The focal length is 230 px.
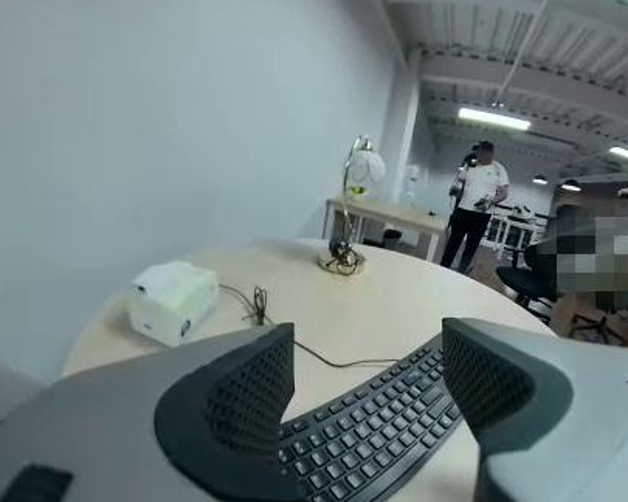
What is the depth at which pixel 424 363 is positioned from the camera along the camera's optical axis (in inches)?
13.25

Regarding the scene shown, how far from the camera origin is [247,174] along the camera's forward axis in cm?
118.6

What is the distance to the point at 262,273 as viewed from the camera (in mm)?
618

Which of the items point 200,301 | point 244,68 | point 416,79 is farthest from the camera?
point 416,79

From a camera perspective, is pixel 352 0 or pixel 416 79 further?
pixel 416 79

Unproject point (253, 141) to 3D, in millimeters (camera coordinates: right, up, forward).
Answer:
(-329, 544, 1131)

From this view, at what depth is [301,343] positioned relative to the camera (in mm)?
400

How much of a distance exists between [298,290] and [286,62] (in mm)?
1210

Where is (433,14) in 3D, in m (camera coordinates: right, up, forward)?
(1.140, 2.508, 1.481)

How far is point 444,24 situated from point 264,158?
2.608 meters

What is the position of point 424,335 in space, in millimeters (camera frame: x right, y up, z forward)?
(207, -174, 424)

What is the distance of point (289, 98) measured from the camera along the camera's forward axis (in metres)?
1.189

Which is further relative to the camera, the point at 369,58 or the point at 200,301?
the point at 369,58

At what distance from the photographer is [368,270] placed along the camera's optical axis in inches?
27.50

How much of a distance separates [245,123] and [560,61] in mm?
3600

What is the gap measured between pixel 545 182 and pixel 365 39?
5535 millimetres

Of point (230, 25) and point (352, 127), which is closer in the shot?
point (230, 25)

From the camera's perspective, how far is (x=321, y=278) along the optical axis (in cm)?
62.7

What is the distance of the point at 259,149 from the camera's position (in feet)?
3.888

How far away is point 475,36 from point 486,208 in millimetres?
2118

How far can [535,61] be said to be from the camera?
4.753 ft

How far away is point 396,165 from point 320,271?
2.519 metres

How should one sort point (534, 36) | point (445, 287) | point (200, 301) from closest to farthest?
point (200, 301) < point (445, 287) < point (534, 36)
